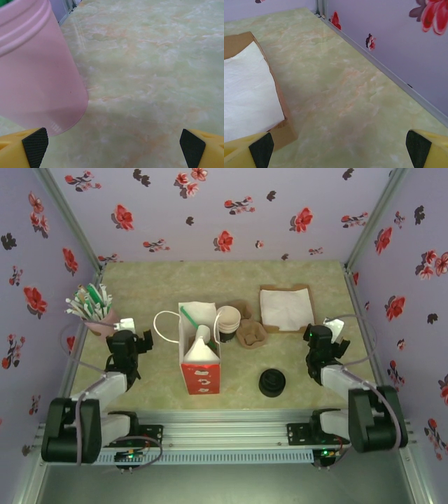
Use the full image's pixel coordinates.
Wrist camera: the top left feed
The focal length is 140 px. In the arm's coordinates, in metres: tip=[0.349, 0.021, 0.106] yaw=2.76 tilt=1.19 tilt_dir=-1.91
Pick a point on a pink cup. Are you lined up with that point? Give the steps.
Pink cup: at (38, 70)
Spot straight below the gripper: (119, 155)
Gap right in the image ≈ -0.061 m
Gap up in the image ≈ 0.042 m
Image right, in the arm's axes = (cos(yaw), sin(yaw)) = (cos(2.76), sin(2.76)) = (-0.928, 0.372)
Image up, in the arm's axes = (-sin(yaw), cos(yaw)) = (-0.372, -0.928)
Move = gap right × image right + gap up × image up = -0.061 × (-0.928, 0.372) + 0.042 × (-0.372, -0.928) = (0.041, -0.062) m
Target = tip + move = (0.349, 0.021) + (0.041, -0.062) = (0.390, -0.041) m
Length of the move = √(0.041² + (-0.062)²) = 0.074 m
Lined up (within 0.02 m)? 0.074 ≥ 0.02, so no
